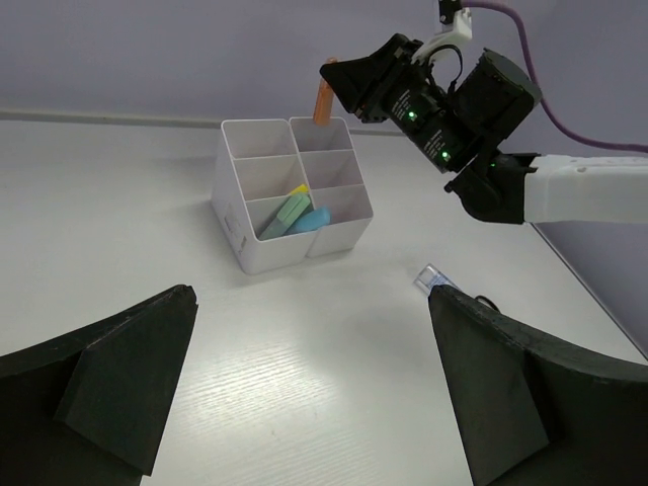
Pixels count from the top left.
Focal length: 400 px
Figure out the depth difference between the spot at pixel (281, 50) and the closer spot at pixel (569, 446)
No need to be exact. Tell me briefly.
By about 0.60 m.
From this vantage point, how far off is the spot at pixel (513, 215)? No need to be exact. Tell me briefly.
Around 0.40 m.
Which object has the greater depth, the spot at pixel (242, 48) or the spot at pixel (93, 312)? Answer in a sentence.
The more distant is the spot at pixel (242, 48).
